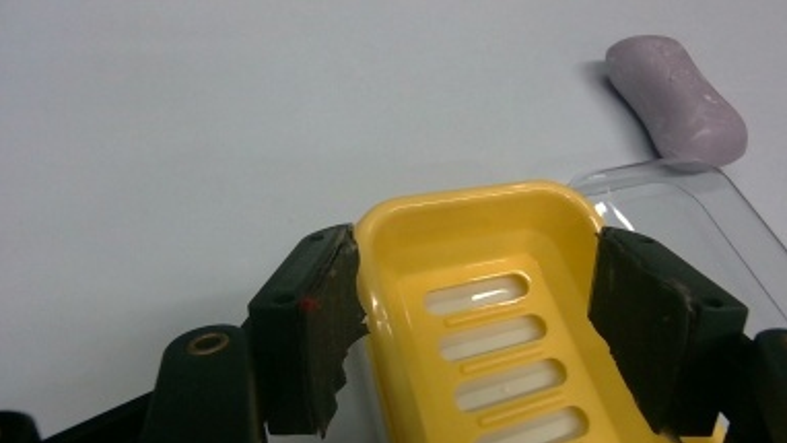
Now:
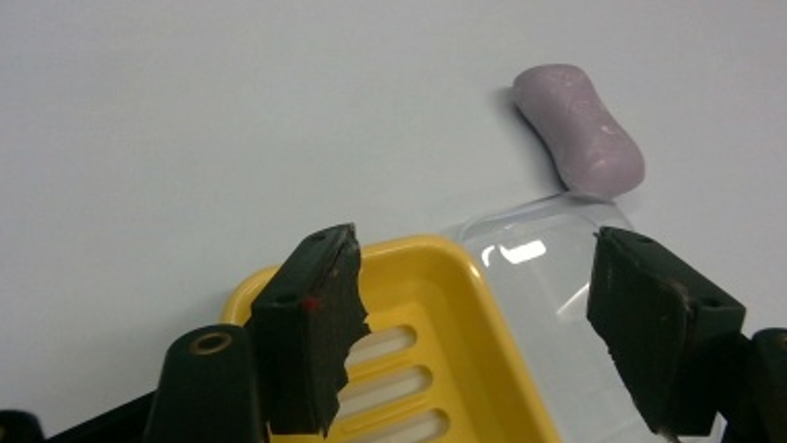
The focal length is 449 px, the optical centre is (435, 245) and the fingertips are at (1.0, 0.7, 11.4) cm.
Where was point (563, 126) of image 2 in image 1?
[663, 95]
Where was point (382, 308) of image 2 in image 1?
[487, 256]
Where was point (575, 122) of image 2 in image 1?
[677, 91]
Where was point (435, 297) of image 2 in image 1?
[547, 249]
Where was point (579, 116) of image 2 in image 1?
[681, 85]
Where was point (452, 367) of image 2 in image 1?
[567, 319]
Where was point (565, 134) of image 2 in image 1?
[665, 103]
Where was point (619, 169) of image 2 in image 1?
[723, 138]
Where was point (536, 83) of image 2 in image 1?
[633, 52]
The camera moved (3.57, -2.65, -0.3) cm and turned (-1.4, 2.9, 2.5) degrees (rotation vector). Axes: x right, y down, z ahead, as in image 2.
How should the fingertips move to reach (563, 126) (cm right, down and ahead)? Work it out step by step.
In image 1: (663, 95)
Lens distortion: small
With the camera's turn undone = (663, 95) rotated by (1.4, -2.9, -2.5) degrees = (630, 77)
Shift in x = 630 - 563 = 67 px
Pixels from centre = 630 - 435 = 195 px
Depth = (focal length * move right - pixels from centre * move ahead) / shift = (449 * 3.57 - 195 * (-0.3)) / 67 = (1602.93 - (-58.5)) / 67 = 1661.43 / 67 = 24.8 cm
Right of the camera = (x - centre x) * depth / focal length = (563 - 435) * 24.8 / 449 = 7.1 cm
Down from the camera = (y - centre y) * depth / focal length = (126 - 245) * 24.8 / 449 = -6.6 cm
Offset = (right, down, depth) - fingertips = (7.1, -6.6, 24.8) - (1.0, 0.7, 11.4) = (6.1, -7.3, 13.4) cm
Between the fingers? no
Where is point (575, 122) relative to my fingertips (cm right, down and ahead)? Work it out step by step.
In image 1: (677, 91)
Lens distortion: small
With the camera's turn undone = (677, 91) rotated by (1.4, -2.9, -2.5) degrees = (643, 73)
Shift in x = 643 - 575 = 68 px
Pixels from centre = 643 - 435 = 208 px
Depth = (focal length * move right - pixels from centre * move ahead) / shift = (449 * 3.57 - 208 * (-0.3)) / 68 = (1602.93 - (-62.4)) / 68 = 1665.33 / 68 = 24.5 cm
Right of the camera = (x - centre x) * depth / focal length = (575 - 435) * 24.5 / 449 = 7.6 cm
Down from the camera = (y - centre y) * depth / focal length = (122 - 245) * 24.5 / 449 = -6.7 cm
Offset = (right, down, depth) - fingertips = (7.6, -6.7, 24.5) - (1.0, 0.7, 11.4) = (6.6, -7.4, 13.1) cm
Between the fingers? no
